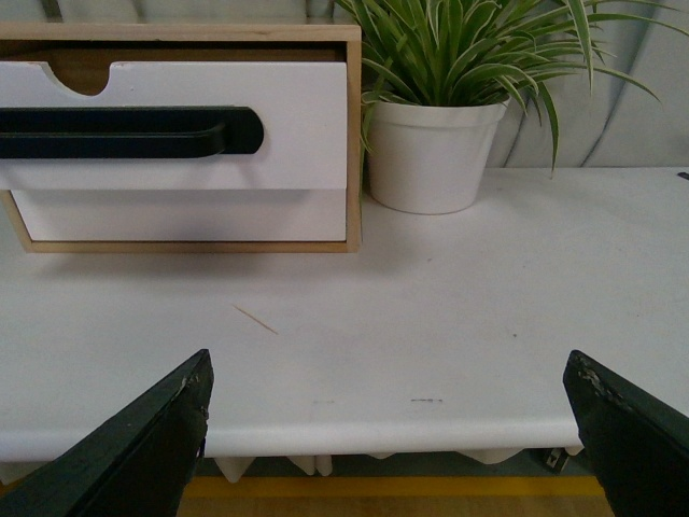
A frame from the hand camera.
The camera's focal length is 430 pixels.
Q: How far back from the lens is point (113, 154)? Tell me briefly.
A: Point (113, 154) sits about 26.6 cm away.
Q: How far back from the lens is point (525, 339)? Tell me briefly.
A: Point (525, 339) sits about 34.0 cm away.
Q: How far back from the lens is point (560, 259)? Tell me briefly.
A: Point (560, 259) sits about 44.7 cm away.
